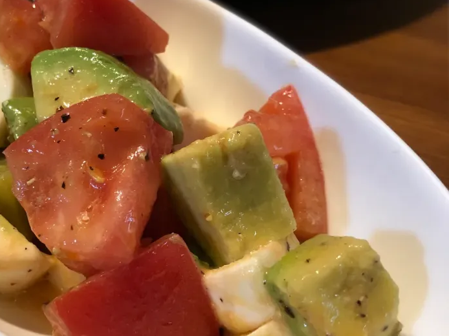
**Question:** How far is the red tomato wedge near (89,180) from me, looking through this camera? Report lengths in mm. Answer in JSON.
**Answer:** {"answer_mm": 214}

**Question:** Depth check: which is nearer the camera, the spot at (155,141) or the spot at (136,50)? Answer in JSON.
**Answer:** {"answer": "spot at (155,141)"}

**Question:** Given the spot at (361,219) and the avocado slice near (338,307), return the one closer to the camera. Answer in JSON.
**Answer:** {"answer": "avocado slice near (338,307)"}

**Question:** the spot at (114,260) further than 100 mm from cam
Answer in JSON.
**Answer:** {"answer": true}

